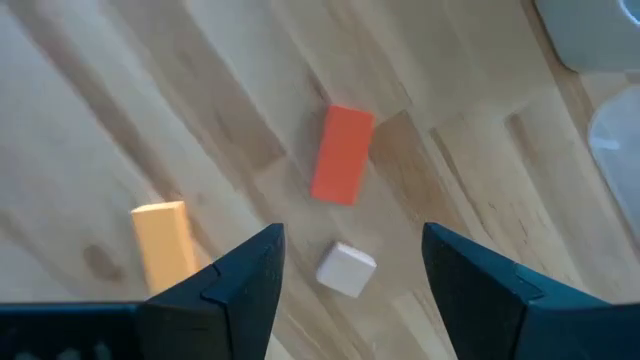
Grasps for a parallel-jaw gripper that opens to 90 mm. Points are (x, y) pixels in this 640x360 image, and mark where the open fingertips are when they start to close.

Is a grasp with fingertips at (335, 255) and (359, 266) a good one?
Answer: No

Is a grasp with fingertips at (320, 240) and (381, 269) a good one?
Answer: Yes

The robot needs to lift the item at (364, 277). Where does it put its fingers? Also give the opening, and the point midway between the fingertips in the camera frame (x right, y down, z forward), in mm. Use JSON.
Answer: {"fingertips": [[308, 239], [383, 290]], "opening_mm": 70, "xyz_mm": [15, 61, 236]}

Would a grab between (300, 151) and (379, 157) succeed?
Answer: Yes

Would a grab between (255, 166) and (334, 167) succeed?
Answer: No

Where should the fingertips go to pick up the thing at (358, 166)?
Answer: [[302, 145], [377, 162]]

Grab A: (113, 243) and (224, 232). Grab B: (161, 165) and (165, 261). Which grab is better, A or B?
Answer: A

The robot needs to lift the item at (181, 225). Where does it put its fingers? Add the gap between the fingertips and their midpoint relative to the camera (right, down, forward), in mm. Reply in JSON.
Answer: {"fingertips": [[131, 245], [208, 237]], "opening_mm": 53, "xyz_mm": [-108, 42, 223]}

